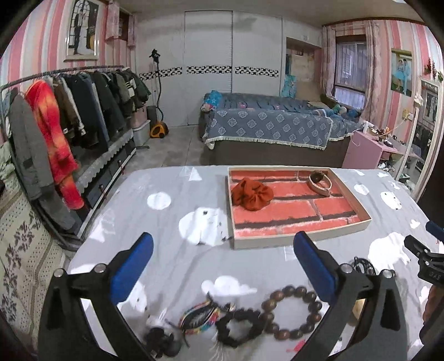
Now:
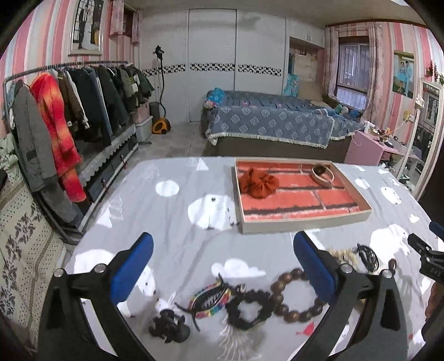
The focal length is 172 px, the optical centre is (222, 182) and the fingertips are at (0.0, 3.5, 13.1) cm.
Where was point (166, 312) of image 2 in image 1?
[157, 329]
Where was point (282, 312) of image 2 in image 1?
[272, 330]
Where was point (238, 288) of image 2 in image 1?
[227, 307]
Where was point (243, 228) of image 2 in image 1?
[234, 244]
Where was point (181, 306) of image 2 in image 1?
[171, 322]
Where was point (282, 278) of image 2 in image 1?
[273, 296]
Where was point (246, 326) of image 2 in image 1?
[235, 344]
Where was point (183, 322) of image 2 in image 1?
[173, 339]
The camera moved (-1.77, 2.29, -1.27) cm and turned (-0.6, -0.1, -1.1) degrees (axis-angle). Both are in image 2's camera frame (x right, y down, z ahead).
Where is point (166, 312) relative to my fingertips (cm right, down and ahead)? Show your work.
Match in image 1: (157, 329)
Lens distortion: too large to triangulate
Depth ≈ 15.3 cm
Right of the camera ≈ -6.7 cm
Down from the camera ≈ 15.6 cm
From the fingertips = (right, down, depth) - fingertips = (-6.7, 15.6, 15.3) - (0.0, 3.5, 13.1) = (-6.7, 12.1, 2.2) cm
Between the fingers? no
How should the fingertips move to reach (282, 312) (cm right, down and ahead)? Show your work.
Match in image 1: (272, 330)
Lens distortion: too large to triangulate
Depth ≈ 17.4 cm
Right of the camera ≈ 8.2 cm
Down from the camera ≈ 17.8 cm
From the fingertips = (right, down, depth) - fingertips = (8.2, 17.8, 17.4) - (0.0, 3.5, 13.1) = (8.2, 14.3, 4.3) cm
Between the fingers? no
